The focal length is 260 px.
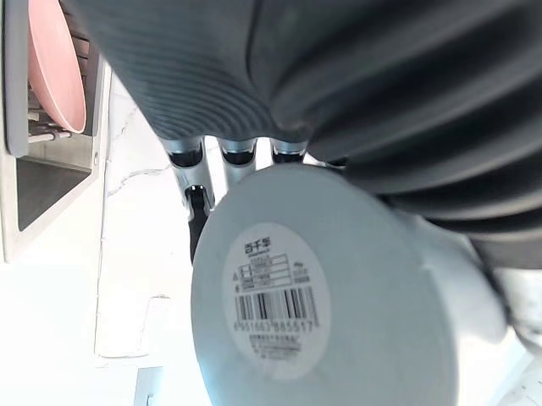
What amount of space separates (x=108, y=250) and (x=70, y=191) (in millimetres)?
310

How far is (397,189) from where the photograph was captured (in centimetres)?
6.3

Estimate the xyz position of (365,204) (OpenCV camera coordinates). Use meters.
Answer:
(0.024, -0.002, 0.070)

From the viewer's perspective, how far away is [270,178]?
89mm

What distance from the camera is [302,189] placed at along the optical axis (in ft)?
0.266

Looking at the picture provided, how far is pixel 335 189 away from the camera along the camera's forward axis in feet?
0.245

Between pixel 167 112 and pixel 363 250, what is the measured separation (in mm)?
75

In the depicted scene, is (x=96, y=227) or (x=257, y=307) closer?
(x=257, y=307)

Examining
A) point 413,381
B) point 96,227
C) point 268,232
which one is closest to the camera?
point 413,381

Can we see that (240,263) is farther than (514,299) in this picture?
Yes

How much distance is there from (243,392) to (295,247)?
57 mm

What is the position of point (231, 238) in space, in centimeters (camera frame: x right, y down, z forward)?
(-1.8, 1.0, 9.9)

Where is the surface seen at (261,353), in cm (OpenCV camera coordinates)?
(-0.5, 4.9, 8.8)

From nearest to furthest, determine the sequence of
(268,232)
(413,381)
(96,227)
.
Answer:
1. (413,381)
2. (268,232)
3. (96,227)

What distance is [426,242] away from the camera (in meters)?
0.063

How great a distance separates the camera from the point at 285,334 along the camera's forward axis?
3.21 inches

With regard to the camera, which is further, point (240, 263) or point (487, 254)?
point (240, 263)

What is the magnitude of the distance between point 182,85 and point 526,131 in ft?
0.262

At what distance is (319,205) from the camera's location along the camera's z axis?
0.078 m

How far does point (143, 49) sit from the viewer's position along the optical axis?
6.2cm

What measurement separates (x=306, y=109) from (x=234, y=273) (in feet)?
0.209

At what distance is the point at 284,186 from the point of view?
85 mm
